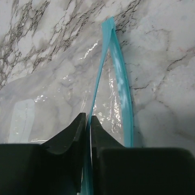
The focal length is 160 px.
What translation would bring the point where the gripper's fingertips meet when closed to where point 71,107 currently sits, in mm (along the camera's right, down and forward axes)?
(-29, -6, 90)

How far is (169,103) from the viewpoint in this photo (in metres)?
0.152

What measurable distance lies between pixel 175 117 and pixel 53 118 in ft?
0.632

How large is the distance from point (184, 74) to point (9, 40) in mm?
363

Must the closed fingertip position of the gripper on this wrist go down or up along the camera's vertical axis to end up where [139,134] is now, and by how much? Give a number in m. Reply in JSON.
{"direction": "down", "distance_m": 0.020}

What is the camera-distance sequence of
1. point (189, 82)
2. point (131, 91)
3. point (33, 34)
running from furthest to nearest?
1. point (33, 34)
2. point (131, 91)
3. point (189, 82)

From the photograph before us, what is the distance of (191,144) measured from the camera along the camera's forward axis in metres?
0.143

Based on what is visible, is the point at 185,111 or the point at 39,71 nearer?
the point at 185,111

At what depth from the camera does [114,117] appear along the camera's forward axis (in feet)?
0.632

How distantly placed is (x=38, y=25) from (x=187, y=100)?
26.4 cm

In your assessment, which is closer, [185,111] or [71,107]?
[185,111]

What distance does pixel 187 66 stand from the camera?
0.463ft

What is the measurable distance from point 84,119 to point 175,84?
90 mm

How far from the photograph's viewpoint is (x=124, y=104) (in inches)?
7.00

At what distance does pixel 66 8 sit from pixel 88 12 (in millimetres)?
46

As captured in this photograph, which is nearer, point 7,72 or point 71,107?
point 71,107

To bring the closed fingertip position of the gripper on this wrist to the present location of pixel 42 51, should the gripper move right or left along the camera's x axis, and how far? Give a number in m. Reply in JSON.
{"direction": "left", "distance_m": 0.086}

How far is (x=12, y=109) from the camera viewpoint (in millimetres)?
367

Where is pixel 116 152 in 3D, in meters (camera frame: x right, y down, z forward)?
(0.004, 0.011, 0.032)

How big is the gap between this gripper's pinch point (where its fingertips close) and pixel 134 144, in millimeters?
67

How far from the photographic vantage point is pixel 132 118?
17.5cm

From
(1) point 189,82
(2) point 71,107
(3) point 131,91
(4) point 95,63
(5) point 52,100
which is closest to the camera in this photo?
(1) point 189,82

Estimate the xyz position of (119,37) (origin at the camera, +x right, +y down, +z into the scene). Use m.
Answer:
(0.025, -0.068, 0.181)

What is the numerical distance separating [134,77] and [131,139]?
68mm

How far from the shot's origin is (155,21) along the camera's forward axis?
0.156 meters

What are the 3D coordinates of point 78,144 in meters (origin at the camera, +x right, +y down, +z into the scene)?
(-0.010, 0.025, 0.085)

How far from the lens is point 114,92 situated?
19.0cm
